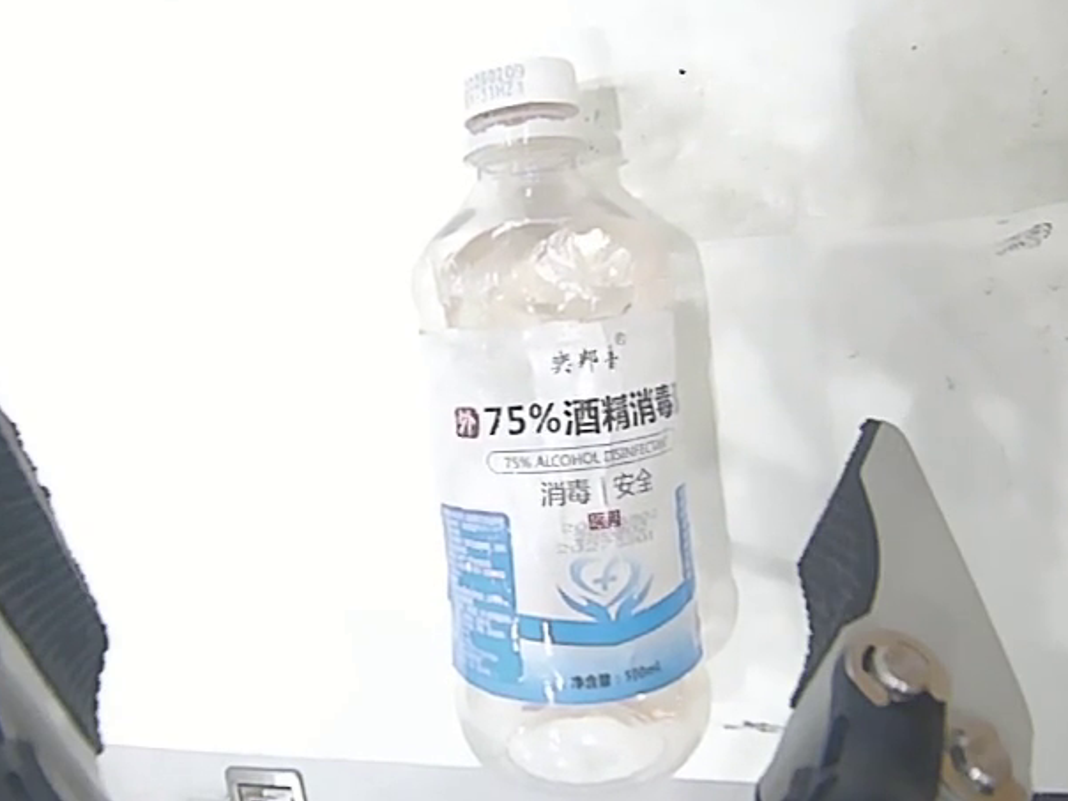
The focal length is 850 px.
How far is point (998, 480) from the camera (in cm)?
21.3
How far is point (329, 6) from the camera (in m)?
0.26
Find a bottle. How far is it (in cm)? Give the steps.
Pixel: (552, 292)
Edge pixels: (535, 58), (609, 783)
Size in the image = √((609 − 535)² + (783 − 58)²) = 729 px
Actual size ≈ 17.4 cm
Distance = focal length × actual size ÷ size in the image = 850 × 17.4 ÷ 729 = 20.3 cm
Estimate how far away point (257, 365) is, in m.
0.29
